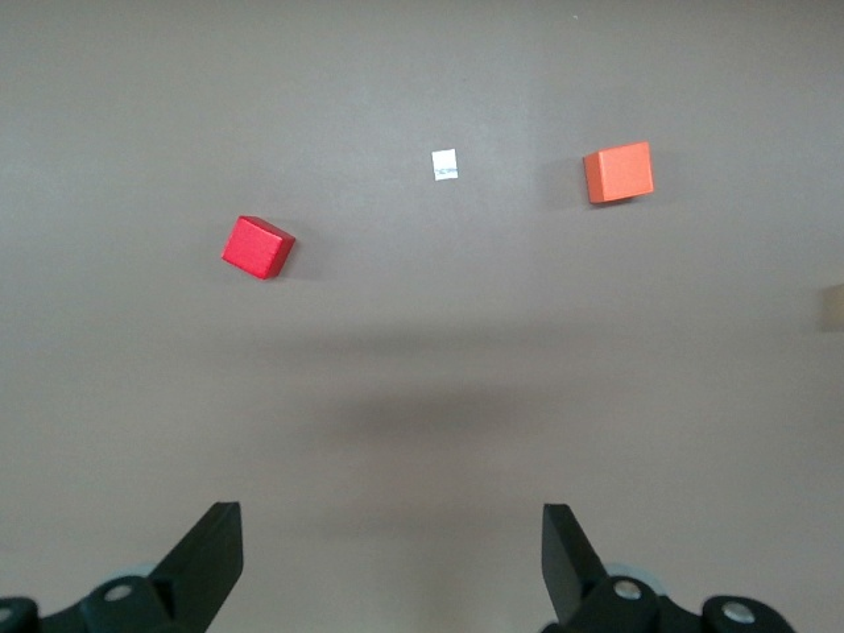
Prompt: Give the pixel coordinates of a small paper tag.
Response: column 445, row 164

